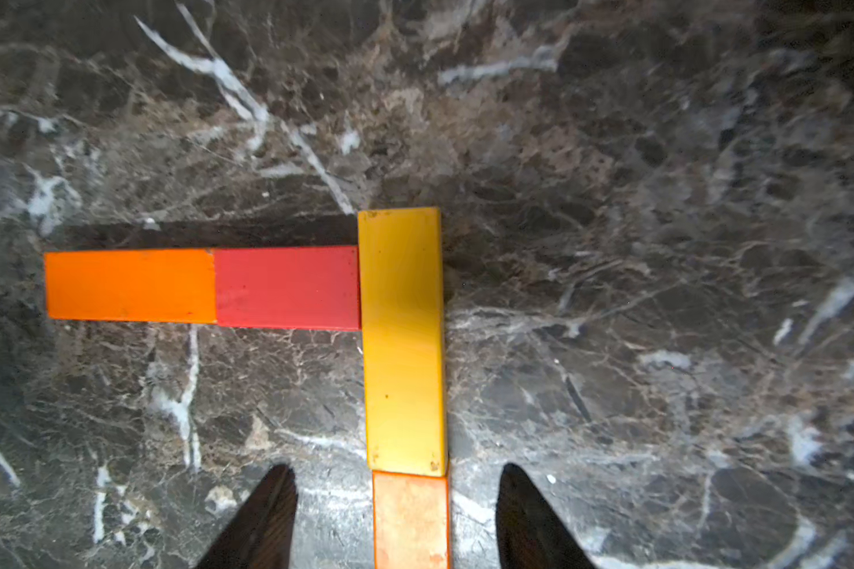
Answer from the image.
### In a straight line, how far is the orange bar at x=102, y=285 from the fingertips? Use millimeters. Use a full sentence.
The separation between the fingertips and the orange bar at x=102, y=285 measures 153 millimeters.

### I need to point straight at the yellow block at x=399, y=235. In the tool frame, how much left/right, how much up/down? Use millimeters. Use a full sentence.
In the gripper frame, pointing the fingers straight at the yellow block at x=399, y=235 calls for a shift of 2 millimeters to the right and 32 millimeters up.

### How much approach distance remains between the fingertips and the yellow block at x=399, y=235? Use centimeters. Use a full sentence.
Along the tool axis, the yellow block at x=399, y=235 sits beyond the tool tip by 6.6 centimeters.

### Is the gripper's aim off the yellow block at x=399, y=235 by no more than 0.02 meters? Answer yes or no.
No.

